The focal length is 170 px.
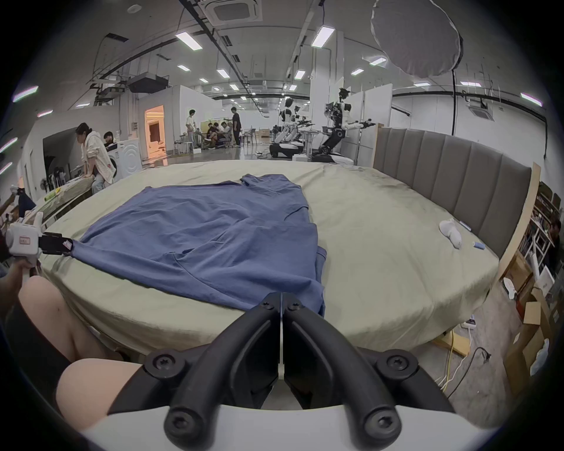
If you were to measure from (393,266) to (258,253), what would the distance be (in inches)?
9.48

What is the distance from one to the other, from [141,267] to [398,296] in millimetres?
411

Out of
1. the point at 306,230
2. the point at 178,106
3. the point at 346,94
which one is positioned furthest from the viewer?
the point at 178,106

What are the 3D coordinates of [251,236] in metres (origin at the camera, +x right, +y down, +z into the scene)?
(-0.052, 0.019, 0.283)

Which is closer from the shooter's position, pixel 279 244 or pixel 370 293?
pixel 370 293

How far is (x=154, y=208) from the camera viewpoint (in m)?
0.401

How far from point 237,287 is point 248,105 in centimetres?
857.5

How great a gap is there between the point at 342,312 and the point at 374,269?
0.361ft

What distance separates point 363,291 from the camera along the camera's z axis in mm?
211

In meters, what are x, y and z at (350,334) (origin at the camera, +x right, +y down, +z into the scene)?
(0.079, 0.125, 0.157)

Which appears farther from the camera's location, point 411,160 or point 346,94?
point 346,94

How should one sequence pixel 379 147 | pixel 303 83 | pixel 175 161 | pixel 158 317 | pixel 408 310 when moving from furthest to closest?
pixel 303 83 > pixel 175 161 > pixel 379 147 > pixel 408 310 > pixel 158 317

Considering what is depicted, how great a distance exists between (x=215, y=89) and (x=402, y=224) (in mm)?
9203

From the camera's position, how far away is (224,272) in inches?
8.69

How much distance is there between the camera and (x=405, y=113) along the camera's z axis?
265.52 inches

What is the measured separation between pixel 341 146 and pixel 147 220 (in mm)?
4595

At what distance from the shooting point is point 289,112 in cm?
342.6

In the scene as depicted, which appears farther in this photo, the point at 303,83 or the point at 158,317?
the point at 303,83

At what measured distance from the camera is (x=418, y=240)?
32.6cm

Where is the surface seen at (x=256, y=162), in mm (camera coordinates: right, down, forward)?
(-160, -402, 1012)

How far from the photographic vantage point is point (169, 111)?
4.913 m

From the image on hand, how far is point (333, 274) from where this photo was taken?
23.9 cm

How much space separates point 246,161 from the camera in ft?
3.474
